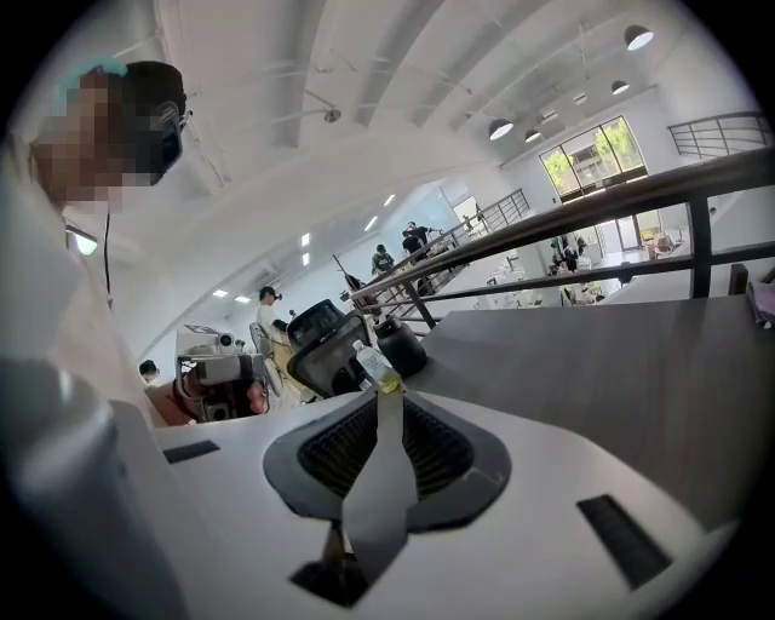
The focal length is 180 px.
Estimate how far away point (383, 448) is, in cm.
40.7
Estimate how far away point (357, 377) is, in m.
1.05
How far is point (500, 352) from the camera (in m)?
0.45
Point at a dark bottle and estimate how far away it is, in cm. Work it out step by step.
Pixel: (402, 345)
Edges: (380, 320), (419, 369)
Size in the image = √((419 - 380)² + (369 - 320)²) = 63 px
Actual size ≈ 21.3 cm
Depth = focal length · actual size / size in the image = 180 · 21.3 / 63 = 60.9 cm
